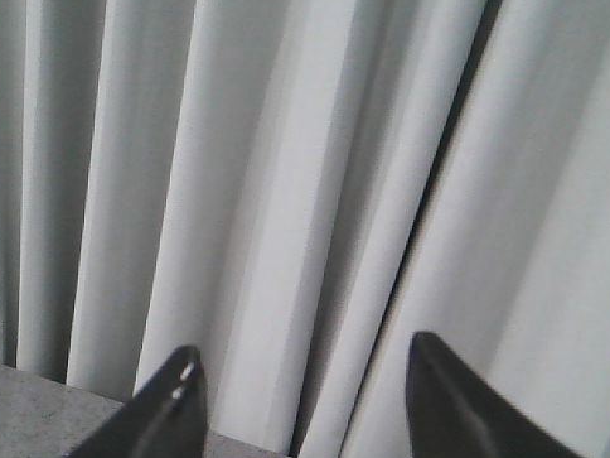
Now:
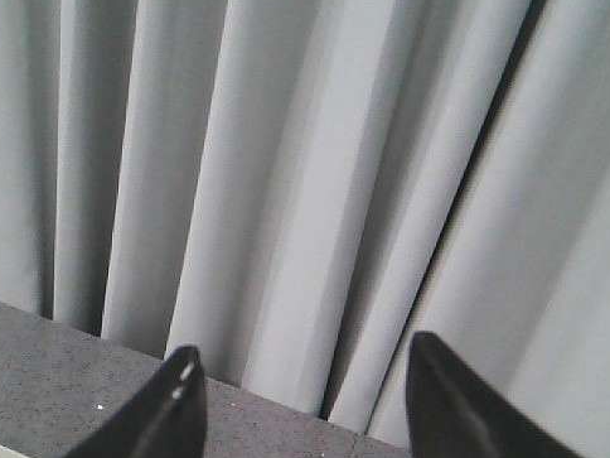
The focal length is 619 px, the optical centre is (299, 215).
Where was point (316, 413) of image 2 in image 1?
[286, 451]
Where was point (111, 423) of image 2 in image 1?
on the gripper
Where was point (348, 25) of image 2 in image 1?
[305, 73]
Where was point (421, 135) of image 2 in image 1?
[378, 174]
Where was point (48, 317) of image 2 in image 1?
[12, 366]
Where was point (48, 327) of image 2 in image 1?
[12, 375]
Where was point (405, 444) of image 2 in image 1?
out of view
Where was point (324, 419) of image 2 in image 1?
[294, 457]
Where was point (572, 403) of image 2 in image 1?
hidden
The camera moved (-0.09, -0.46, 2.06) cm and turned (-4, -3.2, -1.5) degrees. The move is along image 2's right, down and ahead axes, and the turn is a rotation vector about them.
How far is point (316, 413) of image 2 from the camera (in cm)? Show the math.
In image 1: (286, 451)
Lens distortion: small
Without the rotation = (286, 451) rotated by (4, 3.2, 1.5) degrees = (315, 403)
Shift in y = 403 - 413 = -10 px
Pixels from centre = 403 - 215 = 188 px
Depth = (focal length * move down - pixels from centre * move ahead) / shift = (619 * (-0.46) - 188 * 2.06) / (-10) = (-284.74 - 387.28) / (-10) = -672.02 / (-10) = 67.2 cm
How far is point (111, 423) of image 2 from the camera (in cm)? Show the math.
In image 1: it moves with the camera, so can't triangulate
Depth: about 8.4 cm
